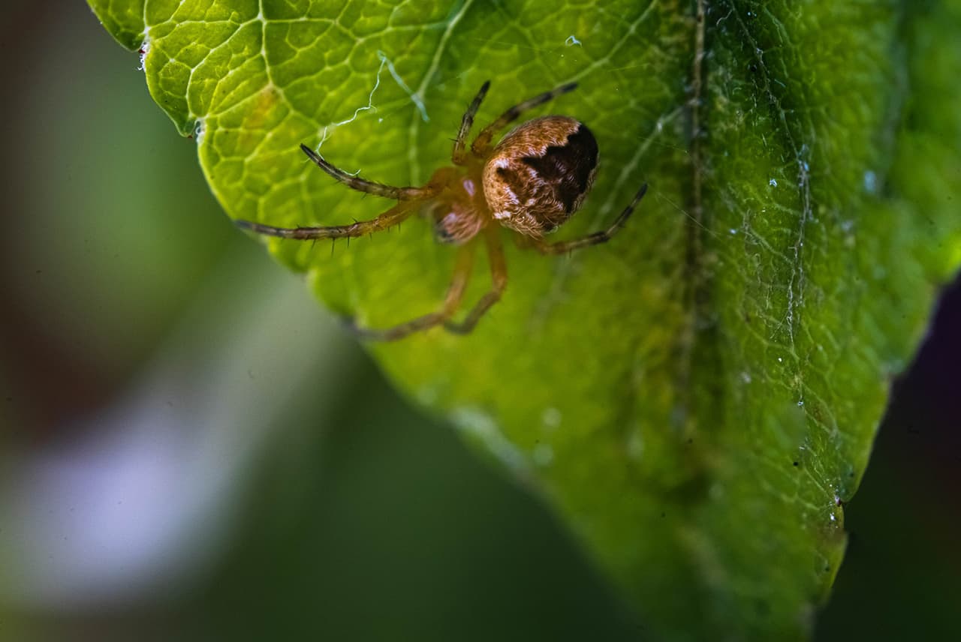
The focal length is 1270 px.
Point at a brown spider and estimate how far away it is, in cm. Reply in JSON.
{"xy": [469, 210], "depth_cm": 4.7}
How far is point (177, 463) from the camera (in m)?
0.053
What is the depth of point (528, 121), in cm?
4.2
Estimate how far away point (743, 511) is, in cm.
4.4
